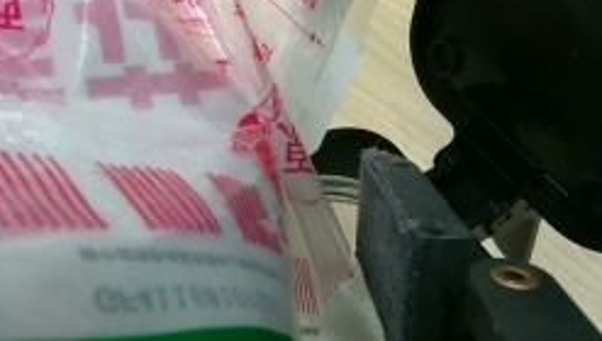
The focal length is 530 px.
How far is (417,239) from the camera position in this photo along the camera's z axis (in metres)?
0.075

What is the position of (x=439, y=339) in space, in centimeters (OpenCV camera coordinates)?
(2.0, 2.4, 7.8)

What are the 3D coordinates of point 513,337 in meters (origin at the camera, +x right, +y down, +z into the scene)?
(0.023, 0.018, 0.060)

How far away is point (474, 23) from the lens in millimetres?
121

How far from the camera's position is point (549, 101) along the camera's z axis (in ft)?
0.360

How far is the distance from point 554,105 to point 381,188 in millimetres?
46

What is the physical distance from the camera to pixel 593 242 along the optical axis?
0.356 feet

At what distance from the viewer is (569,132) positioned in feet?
0.355

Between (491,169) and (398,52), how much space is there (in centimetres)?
16.5

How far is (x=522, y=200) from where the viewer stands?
126 millimetres

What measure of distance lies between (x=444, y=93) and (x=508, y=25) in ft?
0.087

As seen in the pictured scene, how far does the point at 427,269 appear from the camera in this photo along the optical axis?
0.249 feet

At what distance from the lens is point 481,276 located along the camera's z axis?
0.234ft

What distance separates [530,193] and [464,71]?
32mm
